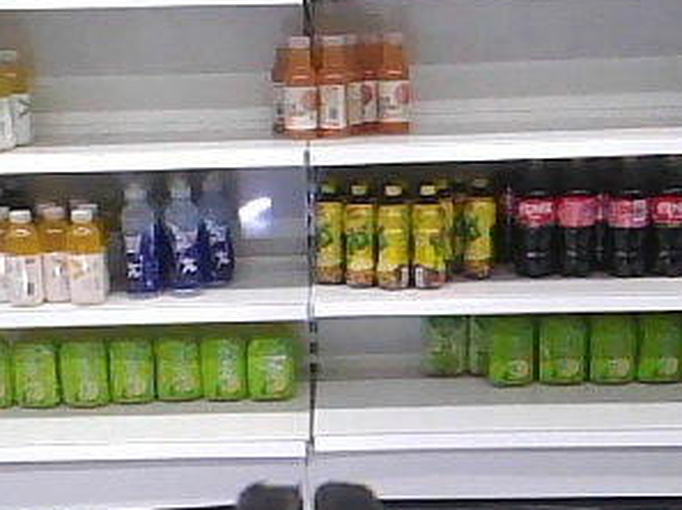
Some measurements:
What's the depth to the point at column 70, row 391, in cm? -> 233.2 centimetres
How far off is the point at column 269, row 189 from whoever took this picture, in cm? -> 245.9 centimetres
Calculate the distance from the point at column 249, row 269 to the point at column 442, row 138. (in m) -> 0.516 metres
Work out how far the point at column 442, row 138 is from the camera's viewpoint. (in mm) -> 2201 millimetres
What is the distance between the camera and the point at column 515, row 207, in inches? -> 90.0 inches
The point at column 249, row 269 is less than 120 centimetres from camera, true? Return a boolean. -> false
